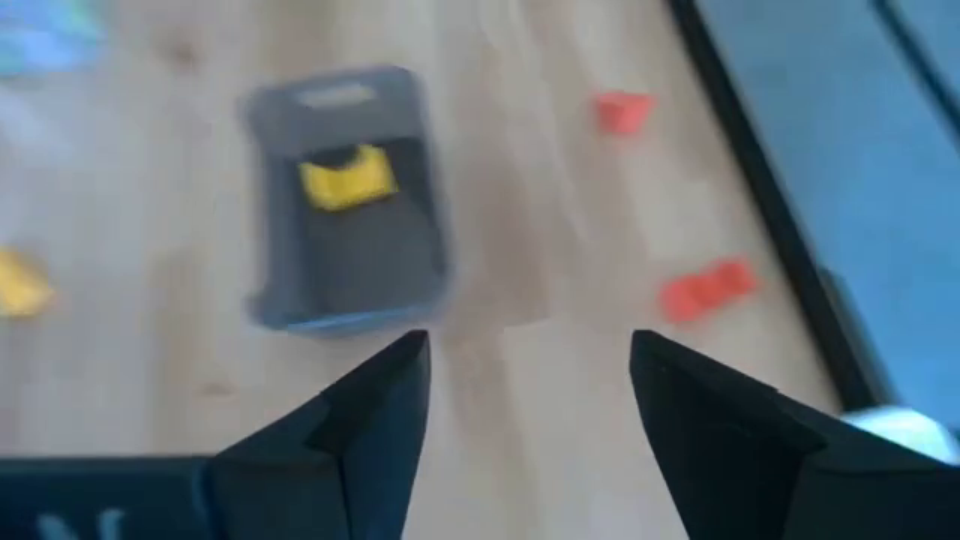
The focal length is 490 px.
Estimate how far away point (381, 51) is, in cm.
48.9
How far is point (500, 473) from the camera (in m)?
0.357
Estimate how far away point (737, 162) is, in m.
0.442
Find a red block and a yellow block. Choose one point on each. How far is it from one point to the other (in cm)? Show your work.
Red block: pixel (621, 107), depth ≈ 43.2 cm
Yellow block: pixel (357, 185), depth ≈ 42.3 cm
Gap across the image ≈ 24.4 cm
Depth gap = 43.2 − 42.3 = 0.9 cm
Distance = √(gap across the image² + depth gap²) = √(24.4² + 0.9²) = 24.4 cm
